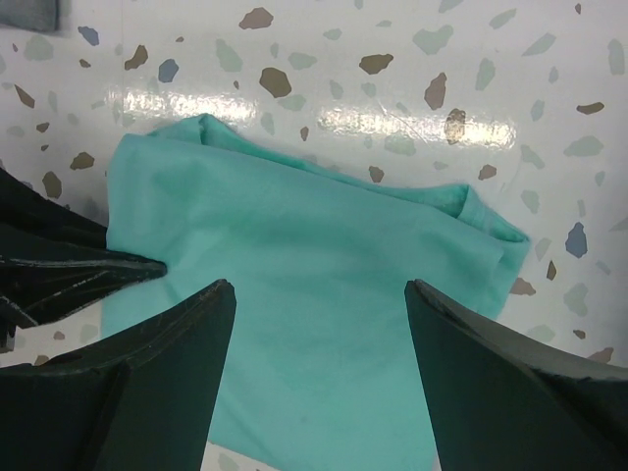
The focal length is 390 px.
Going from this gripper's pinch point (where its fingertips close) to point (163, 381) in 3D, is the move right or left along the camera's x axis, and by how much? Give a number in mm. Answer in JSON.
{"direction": "left", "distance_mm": 33}

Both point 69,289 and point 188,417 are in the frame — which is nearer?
point 188,417

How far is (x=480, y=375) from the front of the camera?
0.080 metres

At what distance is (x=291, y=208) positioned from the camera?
228 mm

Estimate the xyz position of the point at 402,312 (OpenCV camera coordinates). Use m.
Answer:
(0.051, 0.045, 0.245)

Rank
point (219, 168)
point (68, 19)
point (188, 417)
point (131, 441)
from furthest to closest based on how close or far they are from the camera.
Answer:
point (68, 19), point (219, 168), point (188, 417), point (131, 441)

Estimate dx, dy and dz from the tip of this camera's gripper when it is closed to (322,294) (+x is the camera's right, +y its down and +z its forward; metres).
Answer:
(0.002, 0.016, 0.099)

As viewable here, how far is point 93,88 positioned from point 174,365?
0.240 m

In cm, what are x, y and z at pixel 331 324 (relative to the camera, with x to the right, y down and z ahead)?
(0.6, 5.4, 25.3)

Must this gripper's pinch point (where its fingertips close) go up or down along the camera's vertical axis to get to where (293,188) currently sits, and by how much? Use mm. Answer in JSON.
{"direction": "up", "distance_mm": 48}

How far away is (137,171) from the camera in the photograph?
224mm

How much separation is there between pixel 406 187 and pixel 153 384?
195mm

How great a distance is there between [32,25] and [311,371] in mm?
283

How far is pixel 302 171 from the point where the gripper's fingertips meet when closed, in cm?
10.1

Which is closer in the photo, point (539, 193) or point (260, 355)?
point (539, 193)

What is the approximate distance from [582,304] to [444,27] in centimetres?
19.0

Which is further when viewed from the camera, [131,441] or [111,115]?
[111,115]

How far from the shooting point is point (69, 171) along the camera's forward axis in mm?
268

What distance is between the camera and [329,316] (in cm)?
25.2

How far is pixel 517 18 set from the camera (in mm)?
215

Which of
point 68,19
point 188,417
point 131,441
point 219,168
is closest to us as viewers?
point 131,441

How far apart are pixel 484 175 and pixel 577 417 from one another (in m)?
0.203

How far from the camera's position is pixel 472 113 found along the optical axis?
0.228 m

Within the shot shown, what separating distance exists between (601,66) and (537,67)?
0.034 meters

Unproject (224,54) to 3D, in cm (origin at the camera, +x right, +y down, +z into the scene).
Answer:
(-6.1, -11.7, 23.9)

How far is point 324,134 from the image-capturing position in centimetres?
24.2

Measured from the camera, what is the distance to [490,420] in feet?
0.249
